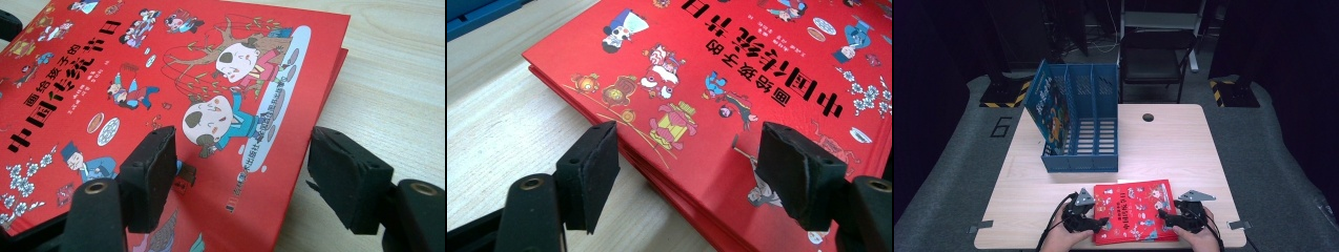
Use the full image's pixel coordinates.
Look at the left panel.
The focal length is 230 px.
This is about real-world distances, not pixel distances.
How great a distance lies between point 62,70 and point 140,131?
9.9cm

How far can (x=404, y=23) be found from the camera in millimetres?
161

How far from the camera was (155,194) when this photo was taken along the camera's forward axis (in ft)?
0.226

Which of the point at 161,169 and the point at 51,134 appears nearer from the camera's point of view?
the point at 161,169

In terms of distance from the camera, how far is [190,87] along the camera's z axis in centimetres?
11.5

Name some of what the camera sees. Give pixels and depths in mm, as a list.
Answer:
- top cover (184, 79): 125 mm

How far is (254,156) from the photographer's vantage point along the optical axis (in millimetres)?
102

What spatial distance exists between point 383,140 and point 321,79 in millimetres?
64

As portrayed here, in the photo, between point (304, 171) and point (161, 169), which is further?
point (304, 171)

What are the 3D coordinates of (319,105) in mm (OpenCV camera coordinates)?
(39, -8, 91)

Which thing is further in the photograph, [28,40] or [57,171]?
[28,40]

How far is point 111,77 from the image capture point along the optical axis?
14.5cm

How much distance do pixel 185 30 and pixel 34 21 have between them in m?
0.150

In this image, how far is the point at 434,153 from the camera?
0.119 meters

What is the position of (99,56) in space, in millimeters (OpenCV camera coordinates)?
(-84, -48, 156)

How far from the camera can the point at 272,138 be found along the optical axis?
90 millimetres

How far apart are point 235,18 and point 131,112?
0.081 meters

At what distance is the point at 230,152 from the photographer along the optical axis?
10.5cm
